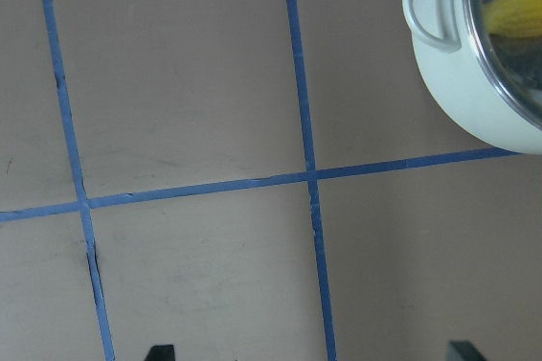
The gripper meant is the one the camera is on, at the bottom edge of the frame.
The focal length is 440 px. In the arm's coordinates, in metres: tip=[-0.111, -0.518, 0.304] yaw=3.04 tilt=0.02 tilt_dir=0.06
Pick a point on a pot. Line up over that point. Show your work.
Pot: at (471, 106)
Where the gripper would land: (291, 217)
Gap right in the image ≈ 0.144 m
Gap up in the image ≈ 0.104 m
Image right, in the arm's axes = (cos(yaw), sin(yaw)) = (cos(3.04), sin(3.04)) = (-0.995, 0.101)
Image up, in the arm's axes = (-sin(yaw), cos(yaw)) = (-0.101, -0.995)
Move = gap right × image right + gap up × image up = 0.144 × (-0.995, 0.101) + 0.104 × (-0.101, -0.995) = (-0.154, -0.089) m
New position = tip + move = (-0.111, -0.518) + (-0.154, -0.089) = (-0.265, -0.607) m
Distance to move = √((-0.154)² + (-0.089)²) = 0.178 m
Lined up to begin with (within 0.02 m)? 0.178 ≥ 0.02, so no
